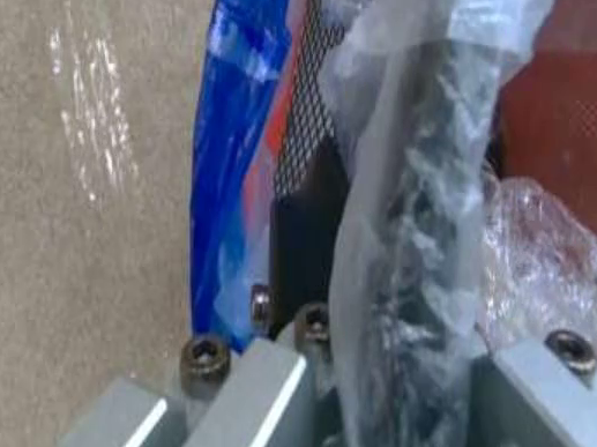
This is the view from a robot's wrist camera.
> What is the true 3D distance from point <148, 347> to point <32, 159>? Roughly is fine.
5 inches
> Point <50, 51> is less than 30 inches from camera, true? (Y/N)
Y
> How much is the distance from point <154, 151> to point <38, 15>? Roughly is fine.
4 inches
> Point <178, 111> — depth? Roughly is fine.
16 inches
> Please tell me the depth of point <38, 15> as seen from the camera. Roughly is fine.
14 inches
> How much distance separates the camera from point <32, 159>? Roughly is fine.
14 inches
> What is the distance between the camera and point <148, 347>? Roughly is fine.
15 inches
